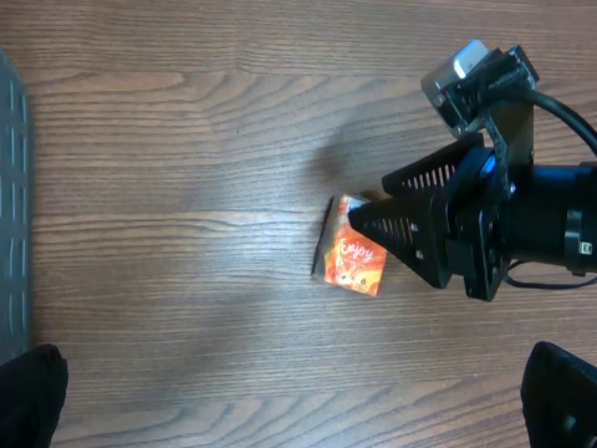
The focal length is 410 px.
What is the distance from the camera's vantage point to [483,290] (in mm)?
235

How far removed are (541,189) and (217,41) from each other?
28.3cm

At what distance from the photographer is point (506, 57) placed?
0.627ft

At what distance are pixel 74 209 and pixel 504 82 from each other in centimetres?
31.4

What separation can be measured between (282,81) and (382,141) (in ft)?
0.349

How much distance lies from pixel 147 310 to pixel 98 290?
42 mm

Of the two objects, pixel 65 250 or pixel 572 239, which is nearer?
pixel 572 239

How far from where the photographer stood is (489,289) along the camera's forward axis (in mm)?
236

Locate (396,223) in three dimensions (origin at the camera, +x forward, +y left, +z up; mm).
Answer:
(271, -64, 0)

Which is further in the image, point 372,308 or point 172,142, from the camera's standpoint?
point 372,308

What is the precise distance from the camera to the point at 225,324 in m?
0.340

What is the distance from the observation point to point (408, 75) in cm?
38.9

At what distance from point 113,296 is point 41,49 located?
21.6 centimetres

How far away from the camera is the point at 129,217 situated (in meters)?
0.331

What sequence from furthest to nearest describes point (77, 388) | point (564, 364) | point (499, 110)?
point (77, 388) → point (499, 110) → point (564, 364)

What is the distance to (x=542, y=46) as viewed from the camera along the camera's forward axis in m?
0.420

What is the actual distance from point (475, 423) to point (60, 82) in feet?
1.558

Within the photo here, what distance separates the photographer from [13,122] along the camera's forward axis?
0.897 ft

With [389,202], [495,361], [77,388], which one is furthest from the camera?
[495,361]

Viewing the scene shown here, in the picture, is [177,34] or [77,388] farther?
[177,34]

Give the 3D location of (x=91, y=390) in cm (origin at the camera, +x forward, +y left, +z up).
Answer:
(31.6, 16.7, -13.4)

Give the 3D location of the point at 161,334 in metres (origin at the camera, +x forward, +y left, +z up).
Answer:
(0.329, 0.114, -0.091)

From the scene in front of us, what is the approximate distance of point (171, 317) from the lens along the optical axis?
0.332 meters
